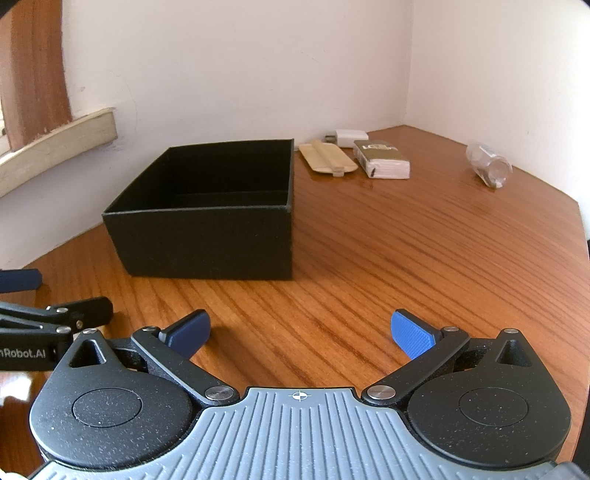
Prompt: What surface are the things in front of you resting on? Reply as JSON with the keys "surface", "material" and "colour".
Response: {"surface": "tabletop", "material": "wood", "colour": "orange-brown"}

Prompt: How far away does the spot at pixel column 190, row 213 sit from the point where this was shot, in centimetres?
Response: In camera coordinates, the spot at pixel column 190, row 213 has a depth of 13.2 centimetres.

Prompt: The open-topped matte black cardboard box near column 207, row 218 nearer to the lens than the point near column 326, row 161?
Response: Yes

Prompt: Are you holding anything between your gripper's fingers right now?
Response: No, nothing.

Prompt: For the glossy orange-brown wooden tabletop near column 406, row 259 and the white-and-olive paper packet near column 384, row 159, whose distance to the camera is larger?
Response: Measured from the camera, the farther of the glossy orange-brown wooden tabletop near column 406, row 259 and the white-and-olive paper packet near column 384, row 159 is the white-and-olive paper packet.

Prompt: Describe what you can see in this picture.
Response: Beyond your open gripper with blue finger pads, an open black box sits on a wooden table against white walls, with a few small items, including a clear container lying on its side, towards the back.

